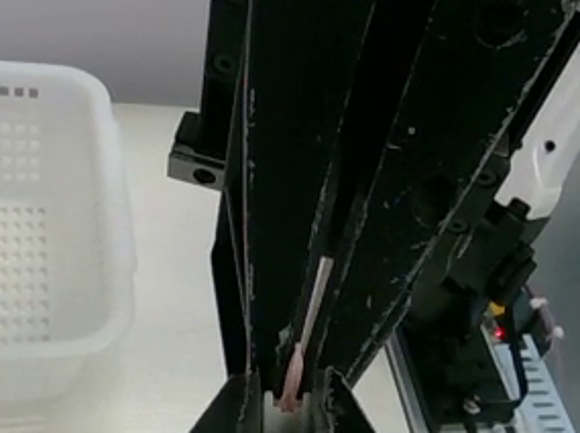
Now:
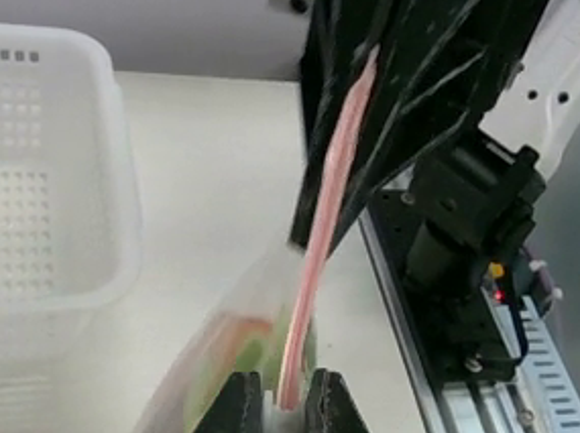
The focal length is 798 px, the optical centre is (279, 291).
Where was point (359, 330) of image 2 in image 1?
hidden
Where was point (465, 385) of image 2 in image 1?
[462, 427]
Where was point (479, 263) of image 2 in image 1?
[479, 302]
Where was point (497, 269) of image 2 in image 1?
[498, 308]
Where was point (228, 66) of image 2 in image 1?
hidden
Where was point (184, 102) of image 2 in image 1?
hidden
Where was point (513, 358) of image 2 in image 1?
[512, 400]
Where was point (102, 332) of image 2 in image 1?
[97, 371]
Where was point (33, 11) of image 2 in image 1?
[36, 43]
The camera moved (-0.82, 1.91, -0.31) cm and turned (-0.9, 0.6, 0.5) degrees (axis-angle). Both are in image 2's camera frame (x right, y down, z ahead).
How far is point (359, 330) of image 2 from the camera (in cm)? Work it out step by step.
Match in image 1: hidden, so can't triangulate
Estimated depth ~ 60.6 cm
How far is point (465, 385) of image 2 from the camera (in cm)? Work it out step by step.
Match in image 1: (462, 427)
Lens distortion: small
Corrected for the turn = (462, 427) rotated by (0.9, -0.6, -0.5) degrees = (454, 412)
Shift in y = 412 - 385 = 27 px
Pixels from centre = 412 - 291 = 121 px
Depth = (focal length * move down - pixels from centre * move ahead) / shift = (798 * 1.91 - 121 * (-0.31)) / 27 = (1524.18 - (-37.51)) / 27 = 1561.69 / 27 = 57.8 cm
